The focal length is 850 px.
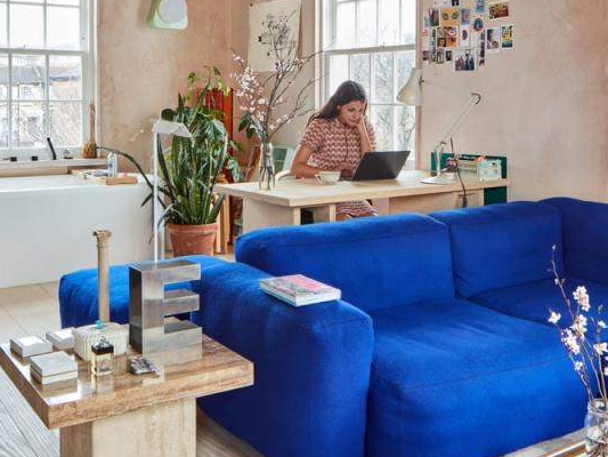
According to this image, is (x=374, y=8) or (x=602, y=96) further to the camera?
(x=374, y=8)

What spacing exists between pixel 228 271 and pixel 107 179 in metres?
3.32

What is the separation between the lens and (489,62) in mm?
5059

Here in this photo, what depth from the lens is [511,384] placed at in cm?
301

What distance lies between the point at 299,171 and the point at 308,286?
7.04ft

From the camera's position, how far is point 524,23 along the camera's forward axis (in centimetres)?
483

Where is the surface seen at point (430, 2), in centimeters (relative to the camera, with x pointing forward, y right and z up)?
(541, 81, 145)

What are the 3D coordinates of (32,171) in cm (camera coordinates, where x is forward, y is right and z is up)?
(685, -221, 46)

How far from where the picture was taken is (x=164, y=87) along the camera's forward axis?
746cm

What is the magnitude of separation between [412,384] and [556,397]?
672 mm

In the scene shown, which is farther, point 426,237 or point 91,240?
point 91,240

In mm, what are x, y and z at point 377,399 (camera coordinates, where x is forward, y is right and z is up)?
(2916, 247, -576)

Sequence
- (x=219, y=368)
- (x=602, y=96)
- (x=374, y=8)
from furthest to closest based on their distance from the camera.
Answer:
(x=374, y=8) → (x=602, y=96) → (x=219, y=368)

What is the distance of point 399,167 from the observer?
4922mm

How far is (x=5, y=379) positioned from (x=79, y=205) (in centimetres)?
223

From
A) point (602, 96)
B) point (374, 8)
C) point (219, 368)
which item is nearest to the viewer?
point (219, 368)

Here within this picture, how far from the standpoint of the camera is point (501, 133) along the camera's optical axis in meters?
5.03

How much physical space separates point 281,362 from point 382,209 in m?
2.85

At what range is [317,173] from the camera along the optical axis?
16.4ft

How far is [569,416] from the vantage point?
10.7 ft

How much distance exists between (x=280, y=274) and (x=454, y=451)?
3.09 feet

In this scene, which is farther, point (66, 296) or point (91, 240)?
point (91, 240)

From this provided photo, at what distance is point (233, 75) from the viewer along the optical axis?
7646 mm
